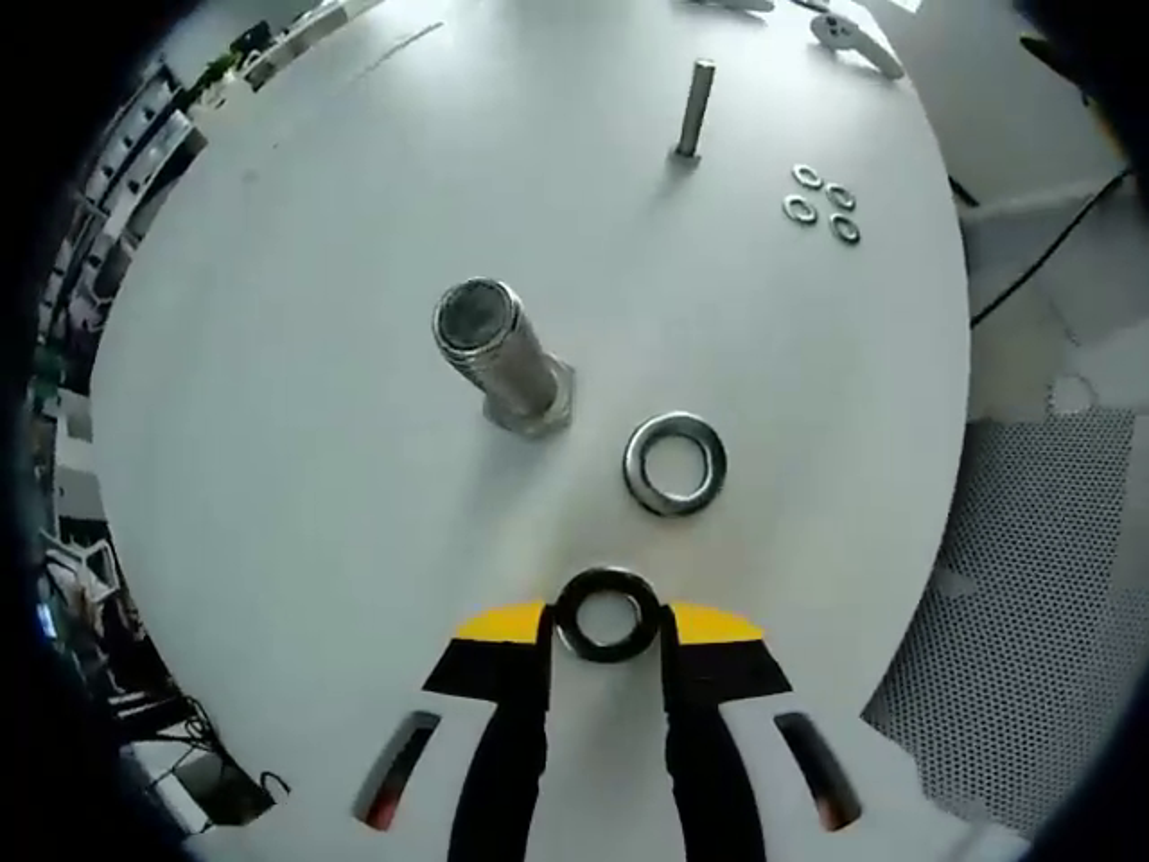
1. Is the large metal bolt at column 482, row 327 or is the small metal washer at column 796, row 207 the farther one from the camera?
The small metal washer.
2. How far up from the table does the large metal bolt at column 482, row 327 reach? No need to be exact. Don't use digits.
Seven centimetres.
